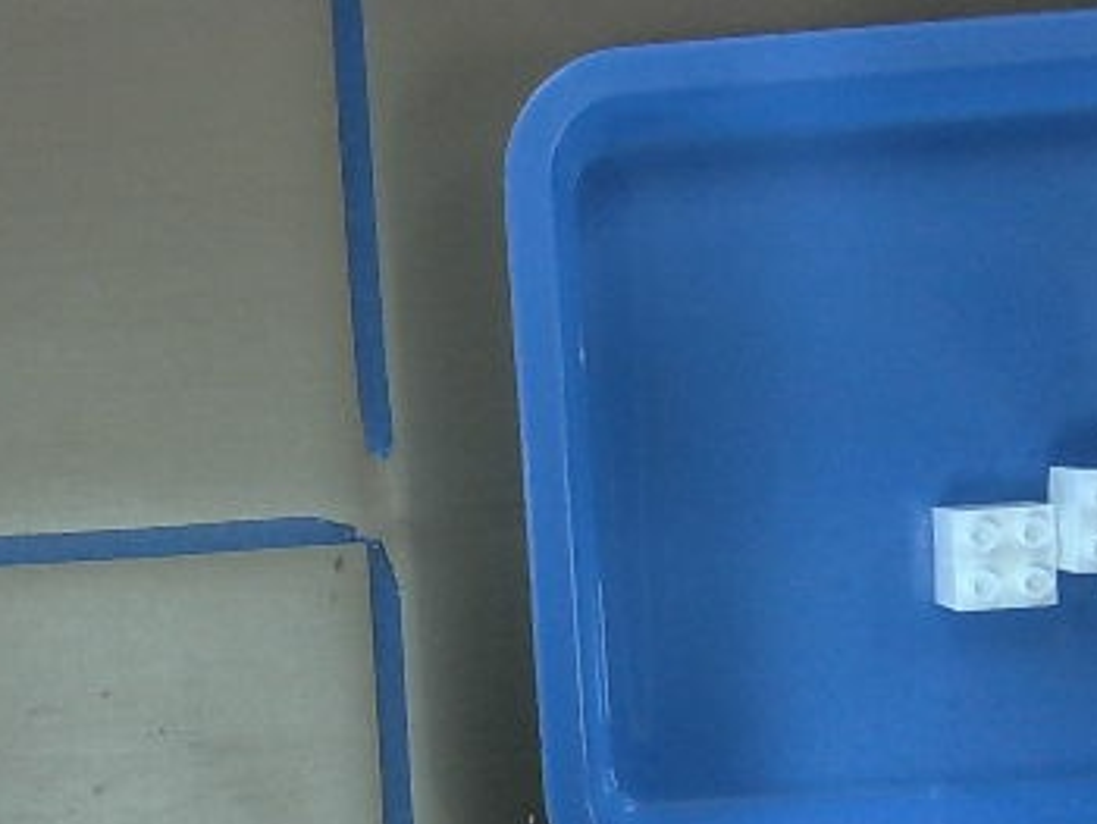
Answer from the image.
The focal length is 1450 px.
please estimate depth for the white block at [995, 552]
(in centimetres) 46.1 centimetres
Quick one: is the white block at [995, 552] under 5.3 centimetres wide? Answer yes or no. yes
